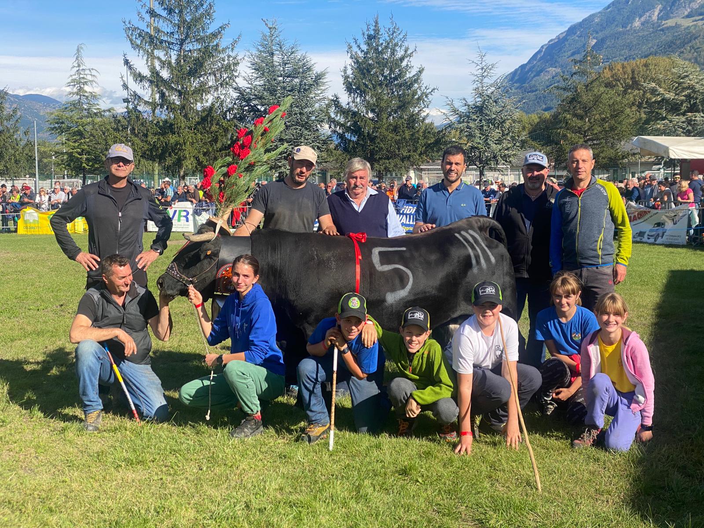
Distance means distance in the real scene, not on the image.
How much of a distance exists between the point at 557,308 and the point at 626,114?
36.9 m

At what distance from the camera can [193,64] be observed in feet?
113

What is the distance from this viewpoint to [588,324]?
458 cm

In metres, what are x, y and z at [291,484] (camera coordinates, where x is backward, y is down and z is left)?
(-3.55, 1.32, 0.37)

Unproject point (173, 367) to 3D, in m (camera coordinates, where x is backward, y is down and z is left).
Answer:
(-6.13, 1.07, 1.85)

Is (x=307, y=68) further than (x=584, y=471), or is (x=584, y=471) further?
(x=307, y=68)

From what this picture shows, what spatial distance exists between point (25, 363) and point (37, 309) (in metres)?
2.79

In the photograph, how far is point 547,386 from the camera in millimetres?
4477

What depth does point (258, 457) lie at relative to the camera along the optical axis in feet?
12.8

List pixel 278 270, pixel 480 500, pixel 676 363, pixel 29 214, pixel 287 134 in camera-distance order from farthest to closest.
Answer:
pixel 287 134, pixel 29 214, pixel 676 363, pixel 278 270, pixel 480 500

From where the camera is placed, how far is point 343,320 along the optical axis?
4.02 metres

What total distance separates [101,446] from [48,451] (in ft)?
1.13

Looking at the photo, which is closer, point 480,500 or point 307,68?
point 480,500

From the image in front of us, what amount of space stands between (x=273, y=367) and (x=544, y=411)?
2.13 meters

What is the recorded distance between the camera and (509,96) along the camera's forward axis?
31.5 m

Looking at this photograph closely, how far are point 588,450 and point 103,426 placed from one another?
11.5 feet

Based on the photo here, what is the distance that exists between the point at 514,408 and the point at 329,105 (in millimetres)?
31702

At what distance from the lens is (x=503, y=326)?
13.8 ft

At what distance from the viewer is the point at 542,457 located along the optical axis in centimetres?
390

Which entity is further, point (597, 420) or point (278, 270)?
point (278, 270)

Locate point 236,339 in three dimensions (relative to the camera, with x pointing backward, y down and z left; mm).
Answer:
(-4477, 570, 872)

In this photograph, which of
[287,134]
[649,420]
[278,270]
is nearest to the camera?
[649,420]

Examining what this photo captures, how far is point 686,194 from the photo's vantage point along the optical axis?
1644 centimetres
